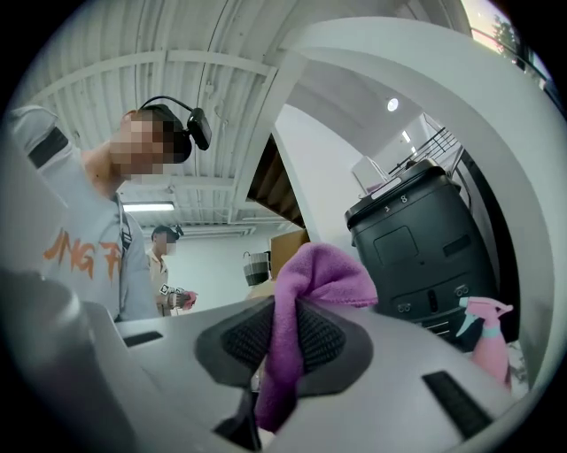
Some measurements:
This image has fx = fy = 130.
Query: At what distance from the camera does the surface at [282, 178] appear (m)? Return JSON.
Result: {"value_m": 2.09}
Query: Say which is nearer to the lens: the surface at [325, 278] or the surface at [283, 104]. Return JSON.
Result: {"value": "surface at [325, 278]"}
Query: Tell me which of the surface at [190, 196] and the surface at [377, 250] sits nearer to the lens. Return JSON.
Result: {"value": "surface at [377, 250]"}
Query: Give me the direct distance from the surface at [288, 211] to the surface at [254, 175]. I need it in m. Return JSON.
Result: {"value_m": 0.95}
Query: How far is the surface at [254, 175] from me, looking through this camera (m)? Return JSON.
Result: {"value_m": 2.18}
